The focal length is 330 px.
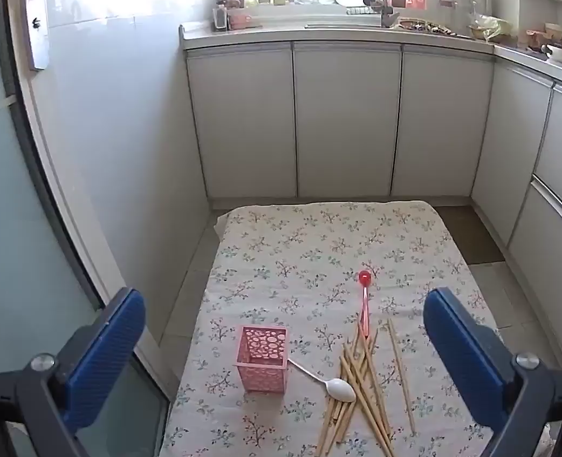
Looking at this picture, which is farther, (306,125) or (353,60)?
(306,125)

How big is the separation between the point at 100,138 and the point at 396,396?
0.751m

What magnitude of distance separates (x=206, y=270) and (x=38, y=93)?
36.67 inches

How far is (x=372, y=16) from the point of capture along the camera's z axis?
3.997ft

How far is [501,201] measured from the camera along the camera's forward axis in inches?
41.58

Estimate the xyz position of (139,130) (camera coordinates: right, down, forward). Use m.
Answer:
(-0.371, -0.249, 0.784)

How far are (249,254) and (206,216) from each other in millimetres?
649

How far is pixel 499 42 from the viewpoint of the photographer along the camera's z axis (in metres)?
1.064

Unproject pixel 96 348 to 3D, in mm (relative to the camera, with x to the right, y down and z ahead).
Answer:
(-54, 37, 83)

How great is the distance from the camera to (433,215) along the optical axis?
845mm

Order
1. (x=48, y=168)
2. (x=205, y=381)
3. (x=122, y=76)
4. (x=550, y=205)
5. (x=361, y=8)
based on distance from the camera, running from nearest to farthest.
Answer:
(x=48, y=168), (x=205, y=381), (x=122, y=76), (x=550, y=205), (x=361, y=8)

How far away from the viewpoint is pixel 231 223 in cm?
87.4

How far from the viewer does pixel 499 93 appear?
3.175 ft

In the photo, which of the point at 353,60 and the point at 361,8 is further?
the point at 361,8

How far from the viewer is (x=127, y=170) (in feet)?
2.434

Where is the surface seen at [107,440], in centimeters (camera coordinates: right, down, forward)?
(-30.9, 39.0, 44.6)

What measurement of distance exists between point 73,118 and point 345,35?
2.889 ft

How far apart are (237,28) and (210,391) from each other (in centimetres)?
138.7

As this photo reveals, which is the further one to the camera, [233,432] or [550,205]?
[550,205]

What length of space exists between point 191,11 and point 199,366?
3.909 ft

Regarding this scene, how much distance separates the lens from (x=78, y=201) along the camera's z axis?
0.407m

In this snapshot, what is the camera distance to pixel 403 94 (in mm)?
1076

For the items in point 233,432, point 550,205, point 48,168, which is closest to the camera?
point 48,168
